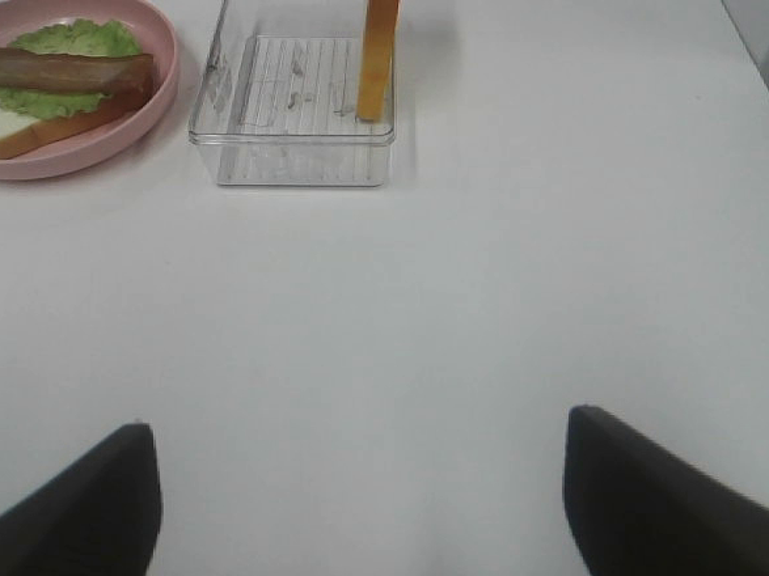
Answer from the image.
Q: What's the approach-axis offset to the sandwich @ (66,79) from the fingertips? In centimeters, please. Round it.
A: Estimated 39 cm.
Q: What lateral offset separates the sandwich @ (66,79) from the gripper's fingertips? In centimeters, please. Round it.
A: Estimate: 19 cm left.
